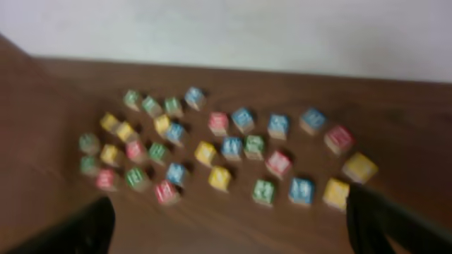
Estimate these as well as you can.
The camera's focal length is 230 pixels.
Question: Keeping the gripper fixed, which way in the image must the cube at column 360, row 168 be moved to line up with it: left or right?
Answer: left

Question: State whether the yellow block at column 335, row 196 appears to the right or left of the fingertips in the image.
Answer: right

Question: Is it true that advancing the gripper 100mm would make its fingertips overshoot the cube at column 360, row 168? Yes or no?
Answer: no

